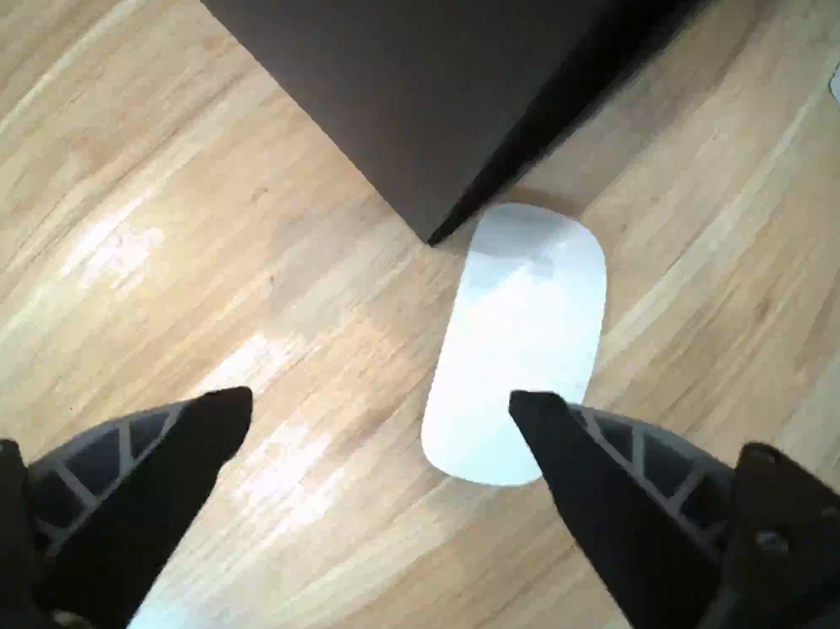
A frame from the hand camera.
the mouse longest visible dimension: 111 millimetres
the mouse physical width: 58 millimetres
